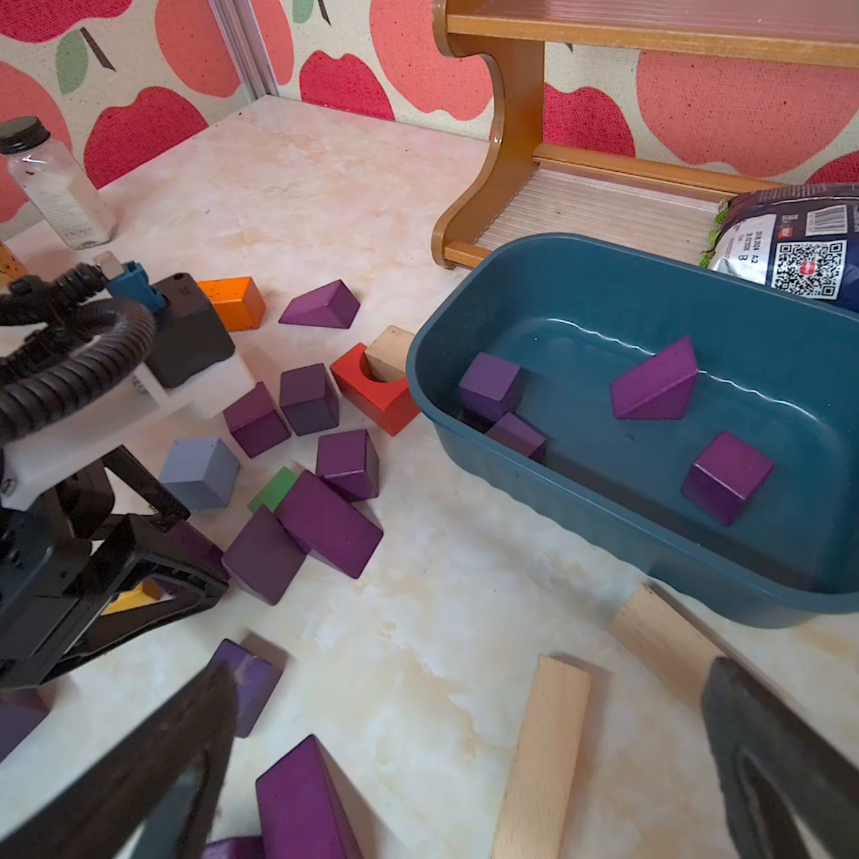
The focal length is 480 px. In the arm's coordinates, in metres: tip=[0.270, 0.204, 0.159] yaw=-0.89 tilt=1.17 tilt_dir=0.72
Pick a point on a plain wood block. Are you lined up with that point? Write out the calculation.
Plain wood block: at (530, 824)
Spot straight below the gripper: (500, 777)
Error right in the image ≈ 0.012 m
Error up in the image ≈ -0.016 m
Image right, in the arm's axes = (cos(yaw), sin(yaw)) = (cos(-0.89), sin(-0.89)) = (0.629, -0.777)
Image up, in the arm's axes = (-sin(yaw), cos(yaw)) = (0.777, 0.629)
Move = error right · image right + error up · image up = 0.012 · (0.629, -0.777) + (-0.016) · (0.777, 0.629) = (-0.005, -0.019) m
New position = tip + move = (0.270, 0.204) + (-0.005, -0.019) = (0.265, 0.185) m
Length of the move = √((-0.005)² + (-0.019)²) = 0.01965 m
Lined up (within 0.02 m)? 0.01965 < 0.02, so yes
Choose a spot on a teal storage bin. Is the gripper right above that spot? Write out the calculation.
Teal storage bin: at (812, 383)
Spot straight below the gripper: (500, 777)
Error right in the image ≈ 0.190 m
Error up in the image ≈ 0.172 m
Image right, in the arm's axes = (cos(yaw), sin(yaw)) = (cos(-0.89), sin(-0.89)) = (0.629, -0.777)
Image up, in the arm's axes = (-sin(yaw), cos(yaw)) = (0.777, 0.629)
Move = error right · image right + error up · image up = 0.190 · (0.629, -0.777) + 0.172 · (0.777, 0.629) = (0.253, -0.039) m
New position = tip + move = (0.270, 0.204) + (0.253, -0.039) = (0.523, 0.165) m
Length of the move = √(0.253² + (-0.039)²) = 0.256 m
Lined up (within 0.02 m)? 0.256 ≥ 0.02, so no
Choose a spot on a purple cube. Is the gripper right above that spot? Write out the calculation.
Purple cube: at (731, 469)
Spot straight below the gripper: (500, 777)
Error right in the image ≈ 0.124 m
Error up in the image ≈ 0.116 m
Image right, in the arm's axes = (cos(yaw), sin(yaw)) = (cos(-0.89), sin(-0.89)) = (0.629, -0.777)
Image up, in the arm's axes = (-sin(yaw), cos(yaw)) = (0.777, 0.629)
Move = error right · image right + error up · image up = 0.124 · (0.629, -0.777) + 0.116 · (0.777, 0.629) = (0.168, -0.023) m
New position = tip + move = (0.270, 0.204) + (0.168, -0.023) = (0.438, 0.181) m
Length of the move = √(0.168² + (-0.023)²) = 0.170 m
Lined up (within 0.02 m)? 0.170 ≥ 0.02, so no
